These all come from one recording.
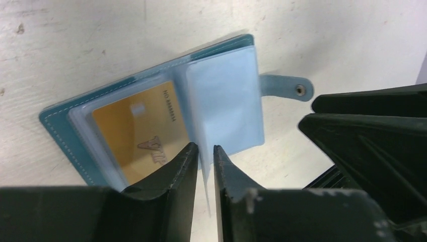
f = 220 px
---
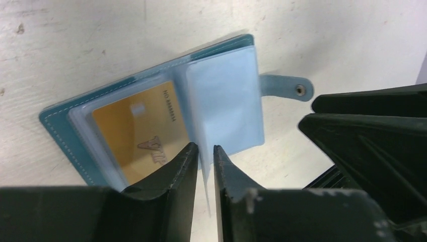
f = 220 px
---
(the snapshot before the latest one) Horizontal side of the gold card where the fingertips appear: right
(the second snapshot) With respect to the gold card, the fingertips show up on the right side of the frame.
